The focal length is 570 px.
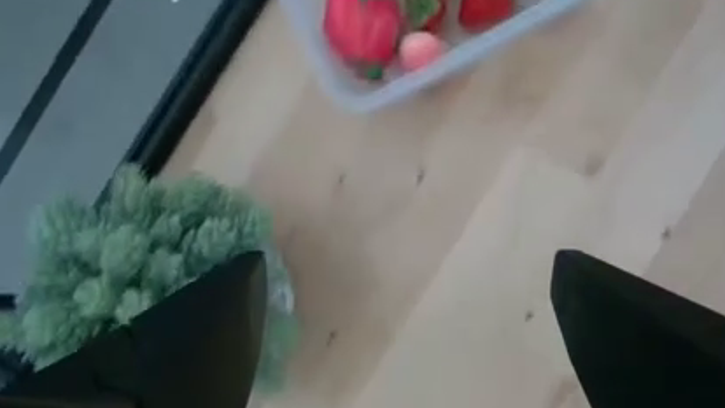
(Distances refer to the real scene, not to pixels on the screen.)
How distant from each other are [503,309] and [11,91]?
180.4 centimetres

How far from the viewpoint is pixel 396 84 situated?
305 millimetres

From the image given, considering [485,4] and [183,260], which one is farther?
[485,4]

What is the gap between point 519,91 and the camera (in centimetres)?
33.6

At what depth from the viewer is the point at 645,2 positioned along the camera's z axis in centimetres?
32.0

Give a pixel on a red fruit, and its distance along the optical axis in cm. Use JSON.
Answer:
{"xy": [361, 18], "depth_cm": 32.5}

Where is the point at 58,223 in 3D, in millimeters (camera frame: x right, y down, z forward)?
(-144, 9, 268)

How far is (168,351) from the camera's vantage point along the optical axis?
0.067 meters

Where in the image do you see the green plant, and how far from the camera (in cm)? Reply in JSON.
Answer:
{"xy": [130, 263], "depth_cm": 25.0}

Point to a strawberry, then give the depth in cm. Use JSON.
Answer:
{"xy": [485, 0], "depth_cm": 32.1}

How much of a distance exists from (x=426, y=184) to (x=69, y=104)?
1538mm

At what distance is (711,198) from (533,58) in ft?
0.406

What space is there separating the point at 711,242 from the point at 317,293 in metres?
0.222

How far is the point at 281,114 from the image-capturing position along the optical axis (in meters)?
0.384

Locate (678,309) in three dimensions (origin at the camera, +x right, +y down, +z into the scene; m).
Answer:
(0.044, 0.015, 0.079)

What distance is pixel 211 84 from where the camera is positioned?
402 mm

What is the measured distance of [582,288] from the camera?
0.095m

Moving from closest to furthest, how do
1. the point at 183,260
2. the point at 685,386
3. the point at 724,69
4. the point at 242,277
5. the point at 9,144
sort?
1. the point at 685,386
2. the point at 242,277
3. the point at 183,260
4. the point at 724,69
5. the point at 9,144

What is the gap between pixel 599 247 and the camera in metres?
0.310

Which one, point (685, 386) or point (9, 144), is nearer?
point (685, 386)
